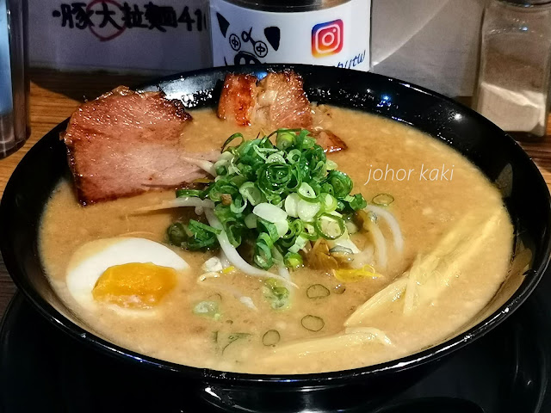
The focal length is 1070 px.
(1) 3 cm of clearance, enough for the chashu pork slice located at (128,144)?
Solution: no
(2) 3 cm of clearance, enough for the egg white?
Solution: no
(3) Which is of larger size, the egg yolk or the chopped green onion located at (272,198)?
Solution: bigger is the chopped green onion
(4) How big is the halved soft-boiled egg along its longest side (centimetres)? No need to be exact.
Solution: That's around 5 cm.
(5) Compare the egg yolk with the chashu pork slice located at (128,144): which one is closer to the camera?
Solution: The egg yolk, I think.
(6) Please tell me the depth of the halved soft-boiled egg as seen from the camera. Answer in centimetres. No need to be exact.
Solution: I'd estimate 42 cm.
